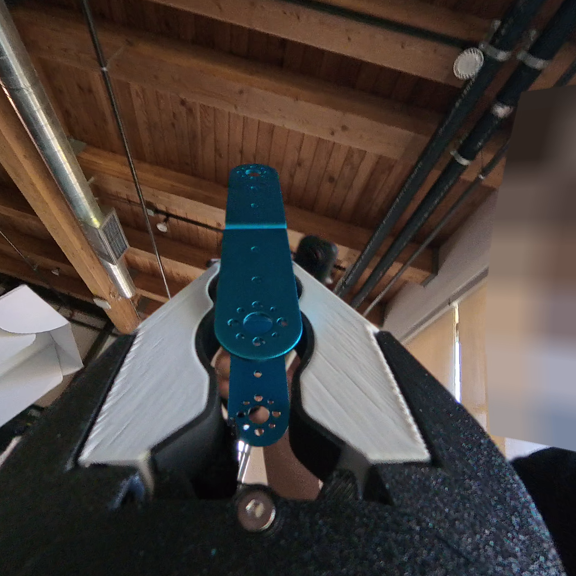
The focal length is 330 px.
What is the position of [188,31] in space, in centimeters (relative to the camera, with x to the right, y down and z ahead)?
(-71.1, -179.8, 232.1)

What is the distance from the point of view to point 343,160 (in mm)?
2851

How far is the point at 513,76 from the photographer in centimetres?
173.1

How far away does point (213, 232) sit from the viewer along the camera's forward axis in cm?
404.6

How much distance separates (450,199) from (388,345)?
3170 millimetres

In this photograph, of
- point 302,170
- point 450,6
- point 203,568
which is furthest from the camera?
point 302,170

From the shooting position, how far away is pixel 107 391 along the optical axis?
72 mm

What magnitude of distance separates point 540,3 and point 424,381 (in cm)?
210.8

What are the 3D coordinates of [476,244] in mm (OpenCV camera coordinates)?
(1470, -334, 2753)

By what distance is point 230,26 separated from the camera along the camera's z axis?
2239 mm

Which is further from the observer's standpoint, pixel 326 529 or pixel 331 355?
pixel 331 355

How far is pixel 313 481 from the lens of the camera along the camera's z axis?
0.327 metres

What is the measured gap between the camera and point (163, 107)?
282.3 cm

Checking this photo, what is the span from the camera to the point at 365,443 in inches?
2.60

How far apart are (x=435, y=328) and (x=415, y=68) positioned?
6.904 feet

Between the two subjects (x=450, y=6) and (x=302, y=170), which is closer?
(x=450, y=6)

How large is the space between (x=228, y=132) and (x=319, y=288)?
3110 millimetres

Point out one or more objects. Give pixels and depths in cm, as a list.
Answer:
- blue bracket [256,286]: 10.6 cm
